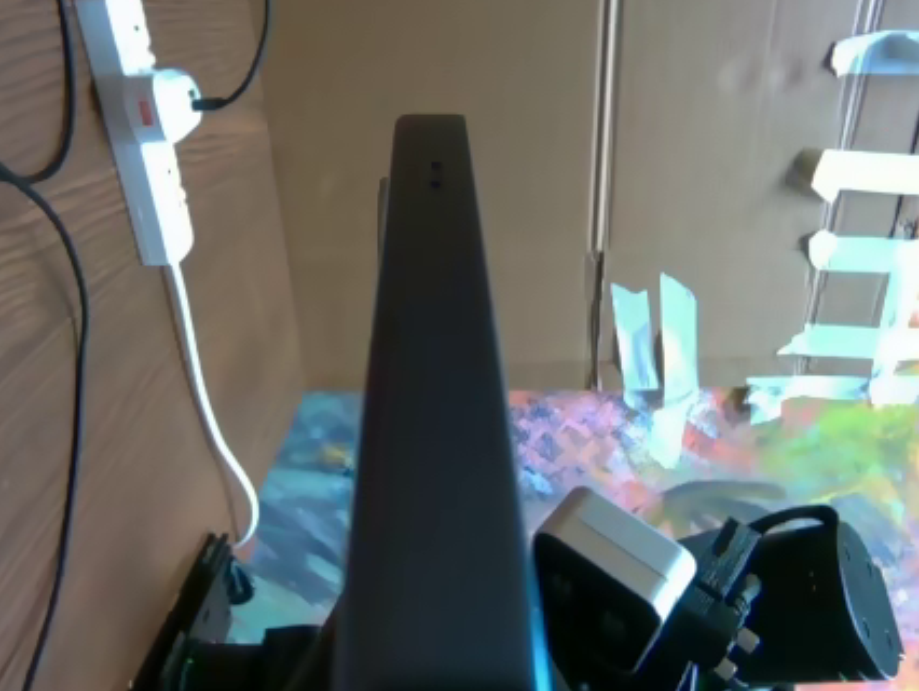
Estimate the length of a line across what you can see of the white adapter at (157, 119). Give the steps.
True span ≈ 6.6 cm
Endpoints: (109, 132), (197, 110)
Apparent span = √((197 - 109)² + (132 - 110)²) = 91 px
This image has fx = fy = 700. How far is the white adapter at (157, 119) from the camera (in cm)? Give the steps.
Distance = focal length · true span / apparent span = 700 · 6.6 / 91 = 50.8 cm
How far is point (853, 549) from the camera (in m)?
0.263
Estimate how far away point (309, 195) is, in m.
0.964
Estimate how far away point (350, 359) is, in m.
1.069
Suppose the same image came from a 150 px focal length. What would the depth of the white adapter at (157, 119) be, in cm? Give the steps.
Distance = focal length · true span / apparent span = 150 · 6.6 / 91 = 10.9 cm
